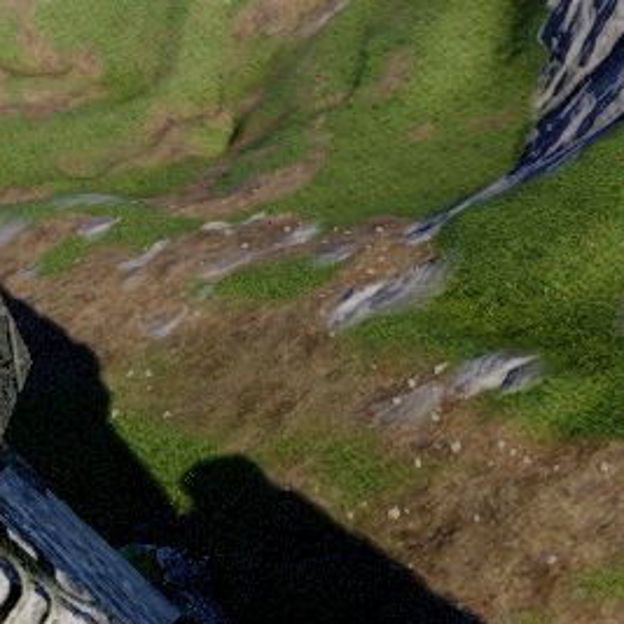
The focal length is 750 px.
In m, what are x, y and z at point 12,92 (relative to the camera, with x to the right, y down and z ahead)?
(-20.89, -15.93, 57.72)

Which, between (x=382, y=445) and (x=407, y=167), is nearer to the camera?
(x=382, y=445)

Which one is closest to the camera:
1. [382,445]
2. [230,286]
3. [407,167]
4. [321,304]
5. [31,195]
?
[382,445]

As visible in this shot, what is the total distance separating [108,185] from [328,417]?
30846 millimetres

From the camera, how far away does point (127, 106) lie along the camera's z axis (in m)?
55.1

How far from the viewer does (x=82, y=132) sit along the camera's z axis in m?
53.6

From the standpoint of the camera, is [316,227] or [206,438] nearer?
[206,438]

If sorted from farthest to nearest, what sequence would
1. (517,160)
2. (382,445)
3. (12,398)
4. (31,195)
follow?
(31,195) → (517,160) → (382,445) → (12,398)

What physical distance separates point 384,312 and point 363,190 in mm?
12684

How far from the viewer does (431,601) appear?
16.3 m

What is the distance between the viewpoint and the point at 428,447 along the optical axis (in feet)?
64.5

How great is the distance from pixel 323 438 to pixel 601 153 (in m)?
14.2

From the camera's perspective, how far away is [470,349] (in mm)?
22054

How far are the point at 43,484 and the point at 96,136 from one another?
46.9m

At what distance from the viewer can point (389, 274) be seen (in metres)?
27.4

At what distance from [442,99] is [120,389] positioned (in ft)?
78.2

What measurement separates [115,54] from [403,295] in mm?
41929

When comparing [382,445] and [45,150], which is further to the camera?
[45,150]

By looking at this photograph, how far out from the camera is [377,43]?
45.7 metres

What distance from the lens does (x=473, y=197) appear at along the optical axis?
30807 millimetres

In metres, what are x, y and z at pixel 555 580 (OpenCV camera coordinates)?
(5.27, 5.74, 15.48)

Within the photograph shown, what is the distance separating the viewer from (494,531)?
55.1ft

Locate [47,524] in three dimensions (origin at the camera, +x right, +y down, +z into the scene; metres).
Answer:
(-1.90, 1.58, 5.99)
